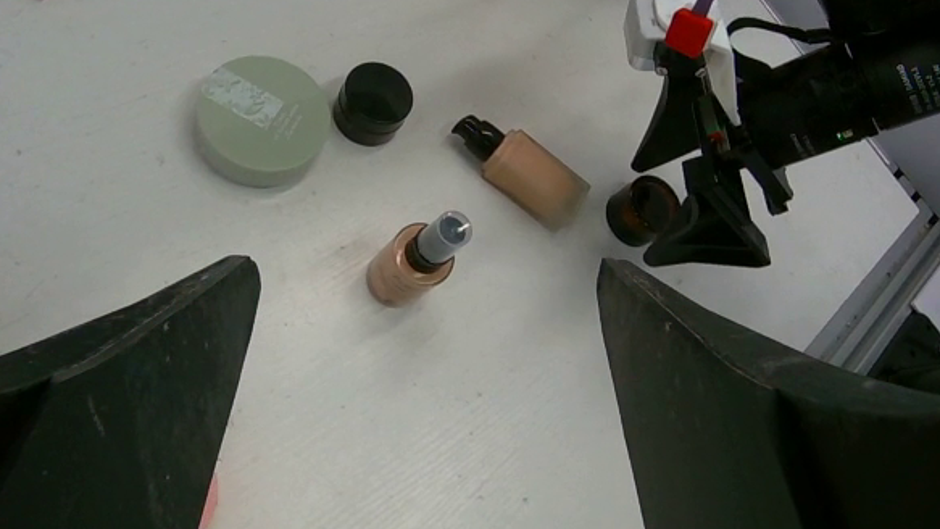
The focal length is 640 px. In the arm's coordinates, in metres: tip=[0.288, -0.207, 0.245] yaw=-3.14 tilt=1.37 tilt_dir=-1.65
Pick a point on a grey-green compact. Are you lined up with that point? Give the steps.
Grey-green compact: at (263, 118)
Where the gripper would land if lowered vertically: (272, 410)
Error right in the picture ≈ -0.031 m
Error up in the picture ≈ 0.155 m
Picture right, in the arm's axes = (cos(yaw), sin(yaw)) = (cos(-3.14), sin(-3.14)) = (-1.000, -0.002)
Picture up, in the arm's axes = (-sin(yaw), cos(yaw)) = (0.002, -1.000)
Move = error right * picture right + error up * picture up = -0.031 * (-1.000, -0.002) + 0.155 * (0.002, -1.000) = (0.031, -0.155) m
New position = tip + move = (0.288, -0.207) + (0.031, -0.155) = (0.319, -0.362) m
Length of the move = sqrt(0.031^2 + (-0.155)^2) = 0.158 m
Lined up (within 0.02 m)? 0.158 >= 0.02, so no
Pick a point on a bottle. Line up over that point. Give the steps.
Bottle: at (416, 263)
Where the gripper would land if lowered vertically: (272, 410)
Error right in the picture ≈ 0.057 m
Error up in the picture ≈ 0.071 m
Picture right, in the arm's axes = (cos(yaw), sin(yaw)) = (cos(-3.14), sin(-3.14)) = (-1.000, -0.002)
Picture up, in the arm's axes = (-sin(yaw), cos(yaw)) = (0.002, -1.000)
Move = error right * picture right + error up * picture up = 0.057 * (-1.000, -0.002) + 0.071 * (0.002, -1.000) = (-0.057, -0.071) m
New position = tip + move = (0.288, -0.207) + (-0.057, -0.071) = (0.231, -0.278) m
Length of the move = sqrt((-0.057)^2 + (-0.071)^2) = 0.091 m
Lined up to begin with (within 0.02 m)? 0.091 >= 0.02, so no
